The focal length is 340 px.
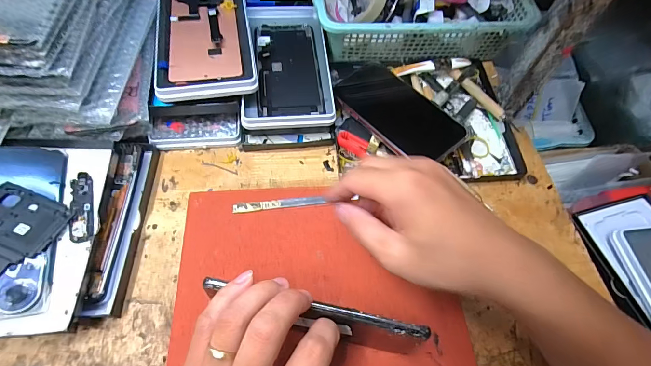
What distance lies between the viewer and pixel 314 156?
0.38 meters

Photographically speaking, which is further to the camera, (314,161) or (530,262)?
(314,161)

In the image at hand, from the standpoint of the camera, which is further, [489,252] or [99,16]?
[99,16]

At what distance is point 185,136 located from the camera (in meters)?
0.36

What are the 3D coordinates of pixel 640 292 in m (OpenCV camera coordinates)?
(0.296, 0.104, 0.321)

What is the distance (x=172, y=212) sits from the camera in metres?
0.34

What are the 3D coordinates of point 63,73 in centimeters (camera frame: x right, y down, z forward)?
(-20.5, -8.6, 26.5)

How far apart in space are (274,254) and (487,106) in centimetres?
29.7

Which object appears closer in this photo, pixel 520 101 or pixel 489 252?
pixel 489 252

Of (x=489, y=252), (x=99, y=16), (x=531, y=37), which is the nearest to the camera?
(x=489, y=252)

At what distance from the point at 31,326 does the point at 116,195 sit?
0.398 feet

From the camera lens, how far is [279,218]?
335 millimetres

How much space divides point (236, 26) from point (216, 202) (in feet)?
0.64

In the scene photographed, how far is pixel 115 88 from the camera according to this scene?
318 millimetres

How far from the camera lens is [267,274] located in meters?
0.30

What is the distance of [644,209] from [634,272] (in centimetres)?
9.1

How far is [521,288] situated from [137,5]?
438mm

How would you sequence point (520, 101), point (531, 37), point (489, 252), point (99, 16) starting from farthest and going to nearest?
point (520, 101), point (531, 37), point (99, 16), point (489, 252)

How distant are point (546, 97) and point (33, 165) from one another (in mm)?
673

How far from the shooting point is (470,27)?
38.6 cm

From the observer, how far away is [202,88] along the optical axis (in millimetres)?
329

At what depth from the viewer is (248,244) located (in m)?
0.32

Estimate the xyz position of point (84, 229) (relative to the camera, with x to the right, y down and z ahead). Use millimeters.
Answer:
(-214, 42, 297)
